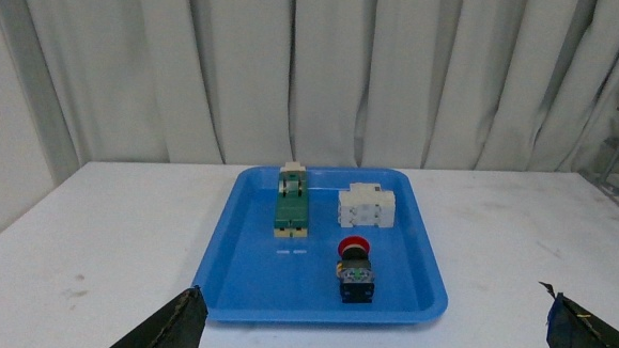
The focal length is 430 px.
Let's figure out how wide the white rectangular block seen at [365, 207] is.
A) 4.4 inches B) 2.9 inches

B

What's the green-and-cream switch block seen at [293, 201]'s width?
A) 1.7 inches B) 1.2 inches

A

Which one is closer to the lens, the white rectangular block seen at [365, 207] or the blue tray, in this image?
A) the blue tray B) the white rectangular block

A

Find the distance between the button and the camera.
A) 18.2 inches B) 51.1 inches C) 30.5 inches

A

